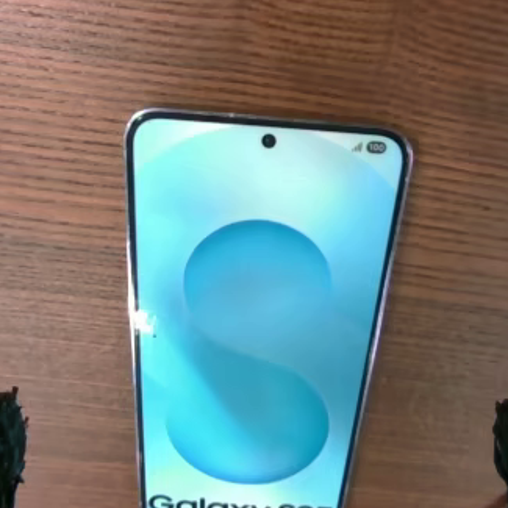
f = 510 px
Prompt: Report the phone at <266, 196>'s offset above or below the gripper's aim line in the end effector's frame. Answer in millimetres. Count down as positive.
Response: -27

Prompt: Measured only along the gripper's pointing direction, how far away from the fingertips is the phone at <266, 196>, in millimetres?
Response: 51

